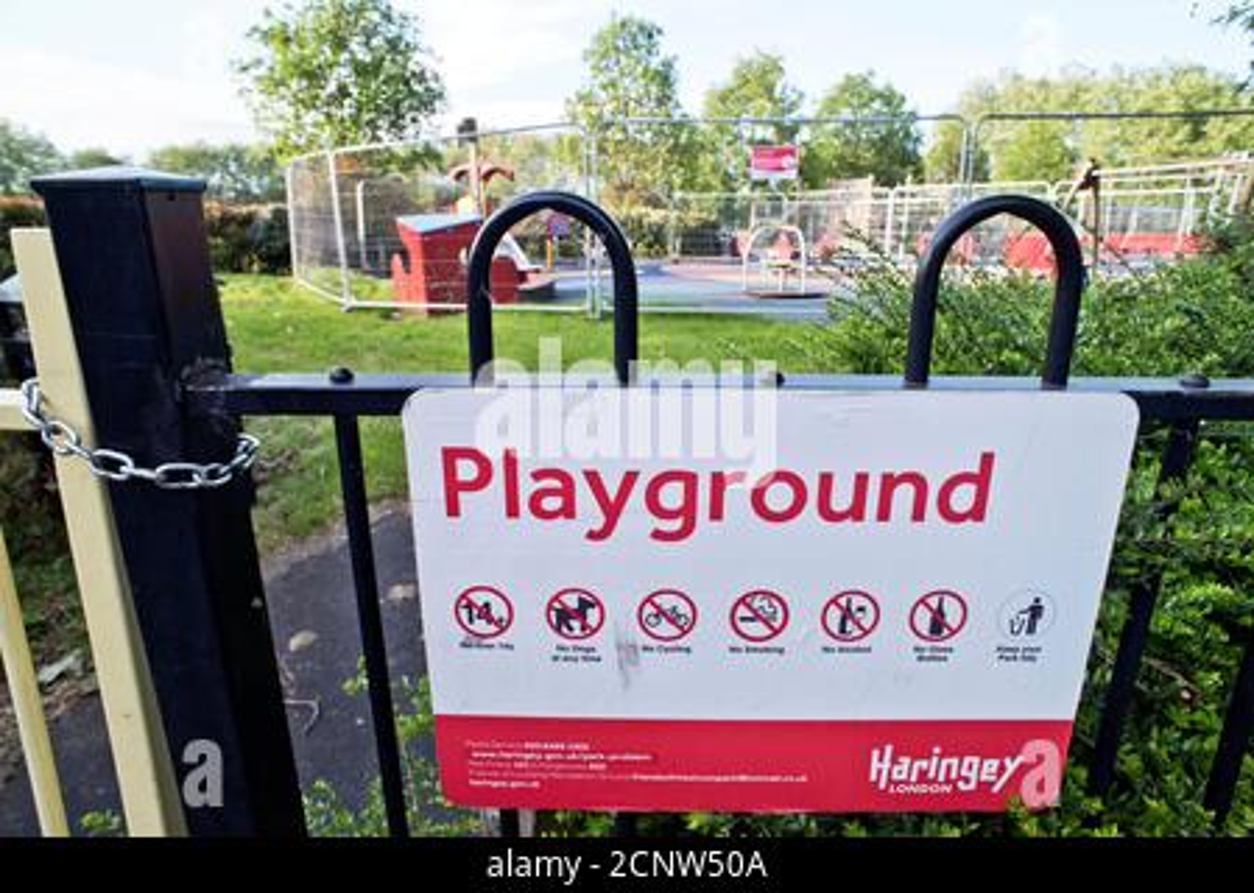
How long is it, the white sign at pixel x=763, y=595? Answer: 55.3cm.
